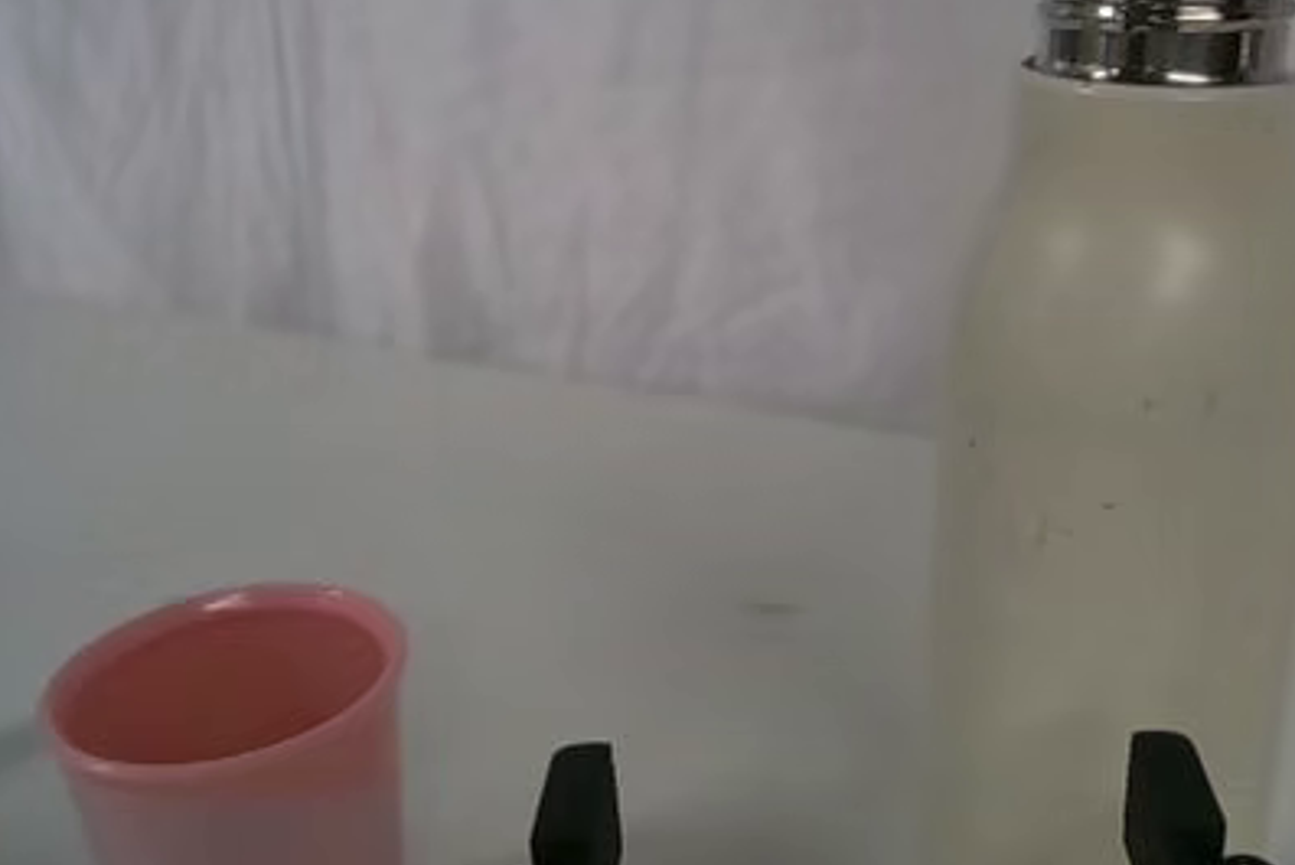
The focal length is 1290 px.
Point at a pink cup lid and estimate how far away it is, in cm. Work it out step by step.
Location: (233, 817)
Endpoints: (86, 832), (402, 832)
Span in the image = 402 - 86 = 316 px
Real span ~ 6.0 cm
Distance from the camera = focal length * real span / span in the image = 1290 * 6.0 / 316 = 24.5 cm
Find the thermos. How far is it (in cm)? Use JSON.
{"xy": [1140, 507], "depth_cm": 20.7}
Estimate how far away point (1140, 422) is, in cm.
20.2
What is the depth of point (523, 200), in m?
0.70
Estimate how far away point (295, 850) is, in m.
0.24
